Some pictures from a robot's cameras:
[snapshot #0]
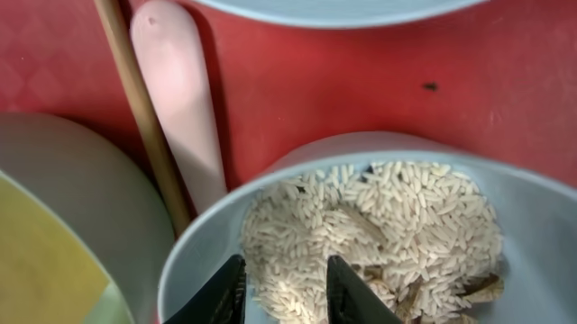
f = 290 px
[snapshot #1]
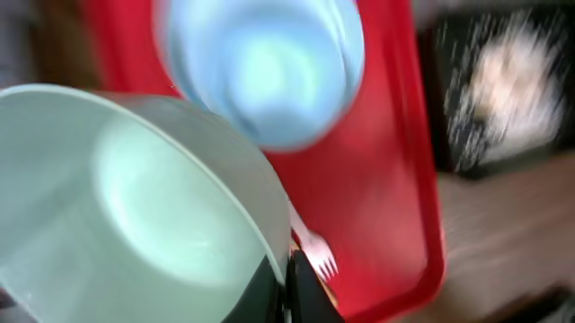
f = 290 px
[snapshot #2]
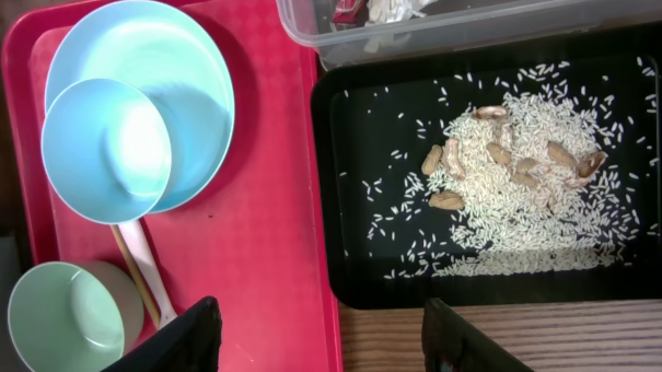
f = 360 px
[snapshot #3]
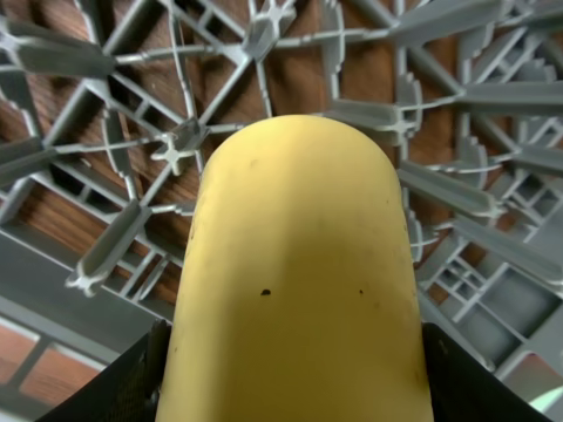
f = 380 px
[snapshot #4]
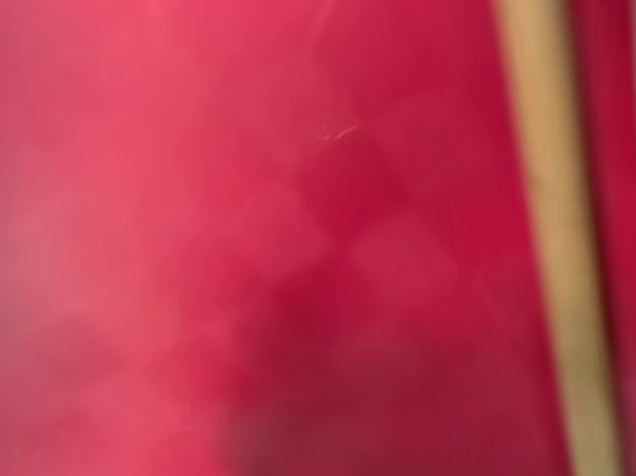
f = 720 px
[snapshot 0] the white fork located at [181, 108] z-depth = 97 mm
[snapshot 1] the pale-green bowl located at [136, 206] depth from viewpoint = 131 mm
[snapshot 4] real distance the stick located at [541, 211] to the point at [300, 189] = 32 mm
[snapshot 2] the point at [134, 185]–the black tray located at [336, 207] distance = 192 mm
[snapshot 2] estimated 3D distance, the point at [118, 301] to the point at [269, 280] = 133 mm
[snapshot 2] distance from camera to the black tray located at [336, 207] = 307 mm
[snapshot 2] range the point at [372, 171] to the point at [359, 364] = 178 mm
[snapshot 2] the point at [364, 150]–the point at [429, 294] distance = 130 mm
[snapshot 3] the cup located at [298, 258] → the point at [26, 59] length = 95 mm
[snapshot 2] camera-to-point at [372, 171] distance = 304 mm
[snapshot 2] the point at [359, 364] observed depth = 326 mm
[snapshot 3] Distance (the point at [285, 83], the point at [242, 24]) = 36 mm
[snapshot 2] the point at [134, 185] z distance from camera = 327 mm
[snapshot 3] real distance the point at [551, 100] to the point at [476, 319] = 157 mm
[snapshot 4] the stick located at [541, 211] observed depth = 90 mm
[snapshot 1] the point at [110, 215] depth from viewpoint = 129 mm
